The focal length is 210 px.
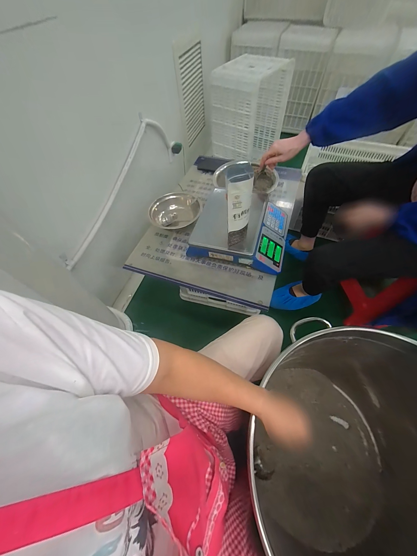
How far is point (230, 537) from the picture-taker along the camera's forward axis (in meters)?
0.38

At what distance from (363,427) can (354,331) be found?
1.927 feet

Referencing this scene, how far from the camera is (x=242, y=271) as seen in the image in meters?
0.76

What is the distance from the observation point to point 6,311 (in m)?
0.15

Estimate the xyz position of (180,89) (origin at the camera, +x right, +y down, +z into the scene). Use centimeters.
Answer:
(-18.0, -121.8, 137.0)

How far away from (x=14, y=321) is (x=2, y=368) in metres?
0.03

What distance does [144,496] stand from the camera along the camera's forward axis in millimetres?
195

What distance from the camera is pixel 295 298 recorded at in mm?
1034

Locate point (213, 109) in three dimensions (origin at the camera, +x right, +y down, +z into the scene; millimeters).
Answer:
(29, -1059, 1328)

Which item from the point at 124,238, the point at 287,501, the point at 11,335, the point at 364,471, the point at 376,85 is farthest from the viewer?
the point at 124,238

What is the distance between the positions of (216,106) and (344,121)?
96.0 centimetres

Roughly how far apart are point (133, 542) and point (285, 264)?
1.28 metres

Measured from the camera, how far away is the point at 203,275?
775 millimetres

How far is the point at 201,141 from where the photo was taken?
5.086 feet

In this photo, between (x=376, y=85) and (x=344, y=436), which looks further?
(x=344, y=436)

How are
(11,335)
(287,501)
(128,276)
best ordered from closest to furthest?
(11,335)
(287,501)
(128,276)

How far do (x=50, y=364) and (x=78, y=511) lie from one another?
4.08 inches

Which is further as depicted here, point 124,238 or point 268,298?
point 124,238

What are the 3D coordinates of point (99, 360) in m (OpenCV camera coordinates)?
(-0.110, 0.082, 0.212)

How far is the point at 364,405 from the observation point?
0.82m

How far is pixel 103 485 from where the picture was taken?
0.17 m

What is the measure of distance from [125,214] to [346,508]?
4.384 feet
